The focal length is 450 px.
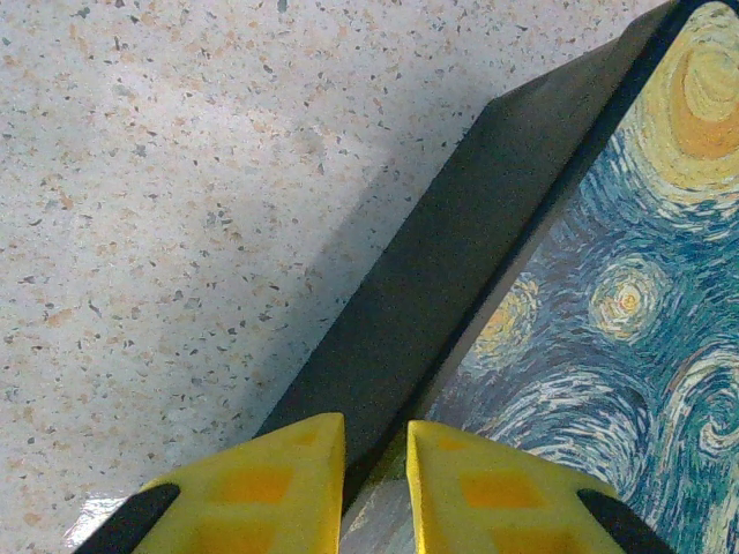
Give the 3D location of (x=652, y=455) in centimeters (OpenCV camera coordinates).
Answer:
(7.0, 4.4, 10.9)

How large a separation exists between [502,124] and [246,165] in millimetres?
88

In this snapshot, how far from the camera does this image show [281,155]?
0.159 meters

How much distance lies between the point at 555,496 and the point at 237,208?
5.19 inches

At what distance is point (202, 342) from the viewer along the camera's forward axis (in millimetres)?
159

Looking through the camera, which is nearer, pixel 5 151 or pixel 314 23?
pixel 5 151

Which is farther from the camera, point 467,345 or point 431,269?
point 431,269

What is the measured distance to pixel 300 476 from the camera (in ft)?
0.218

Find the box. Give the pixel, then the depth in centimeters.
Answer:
[462,299], 9.7 centimeters

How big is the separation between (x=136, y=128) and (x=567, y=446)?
155 millimetres

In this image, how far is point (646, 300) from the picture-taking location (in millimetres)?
100

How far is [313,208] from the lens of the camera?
165 mm

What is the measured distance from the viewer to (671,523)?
0.378 feet

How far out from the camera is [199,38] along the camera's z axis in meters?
0.148

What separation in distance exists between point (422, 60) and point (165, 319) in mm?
133

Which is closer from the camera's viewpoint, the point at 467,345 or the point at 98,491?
the point at 467,345

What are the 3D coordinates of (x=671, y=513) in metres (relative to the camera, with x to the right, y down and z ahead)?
(0.078, 0.061, 0.115)

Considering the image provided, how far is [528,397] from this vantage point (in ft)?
0.313
